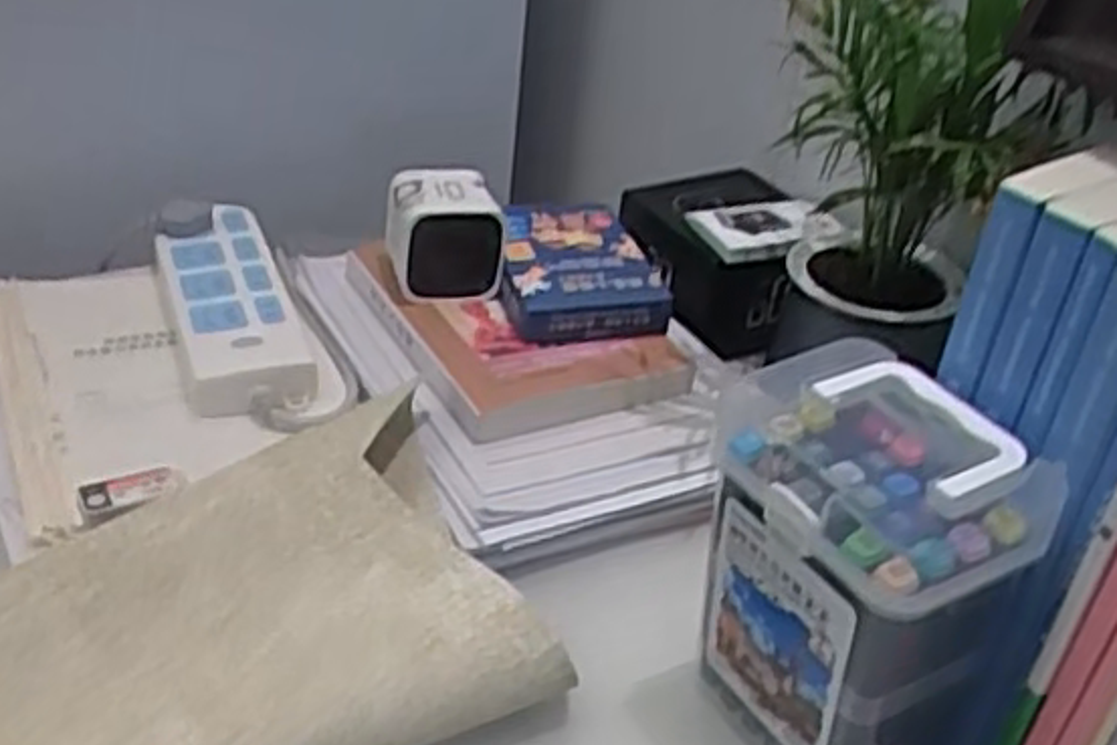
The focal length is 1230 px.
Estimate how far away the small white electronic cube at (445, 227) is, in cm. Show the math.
Edge pixels: (444, 168), (444, 301)
Physical span ≈ 8.4 cm
Span in the image = 301 - 168 = 133 px
Distance from the camera = focal length · physical span / span in the image = 1230 · 8.4 / 133 = 77.7 cm
